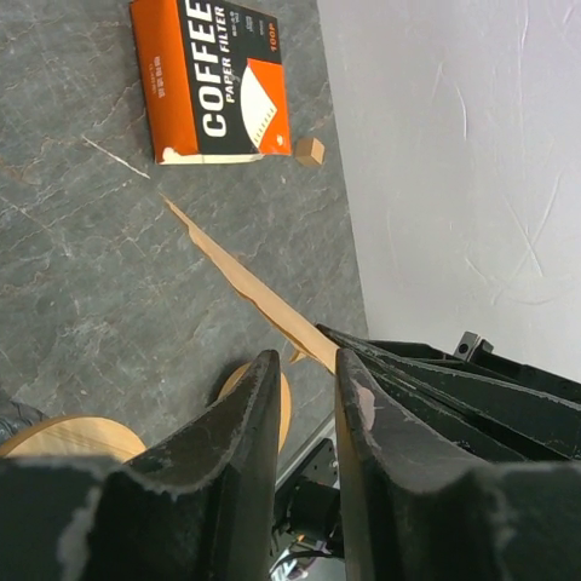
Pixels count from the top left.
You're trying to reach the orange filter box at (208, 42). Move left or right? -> Left.
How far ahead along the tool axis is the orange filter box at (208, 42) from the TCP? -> Approximately 35.0cm.
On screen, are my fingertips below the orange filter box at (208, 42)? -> Yes.
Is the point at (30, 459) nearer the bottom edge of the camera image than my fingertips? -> Yes.
